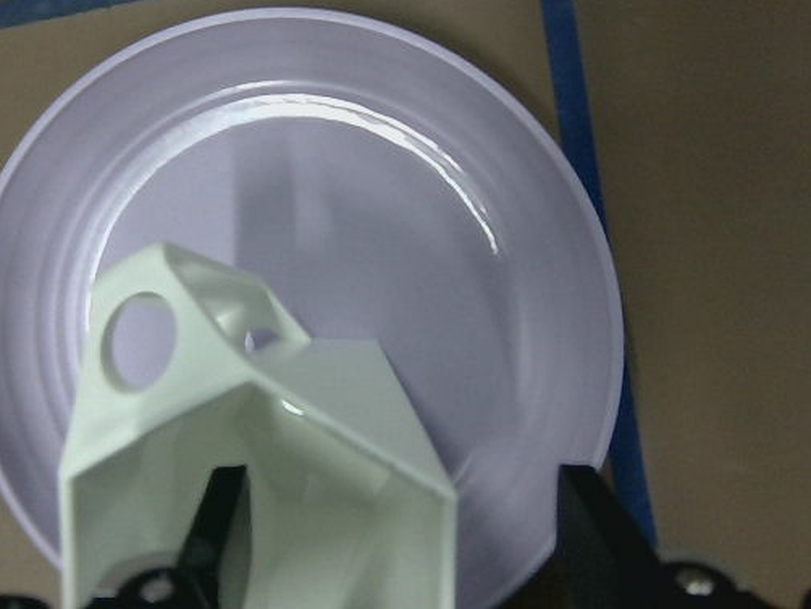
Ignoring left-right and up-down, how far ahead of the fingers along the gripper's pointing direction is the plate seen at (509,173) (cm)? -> The along-axis distance from the fingertips to the plate seen at (509,173) works out to 6.7 cm.
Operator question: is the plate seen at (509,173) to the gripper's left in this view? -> No
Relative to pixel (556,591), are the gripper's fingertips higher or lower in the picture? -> The gripper's fingertips are higher in the picture.
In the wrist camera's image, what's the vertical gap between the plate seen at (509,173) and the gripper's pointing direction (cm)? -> To line the gripper up with the plate seen at (509,173) in its own frame, it must move 6.6 cm up.
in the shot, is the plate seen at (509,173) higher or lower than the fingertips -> The plate seen at (509,173) is higher in the shot.
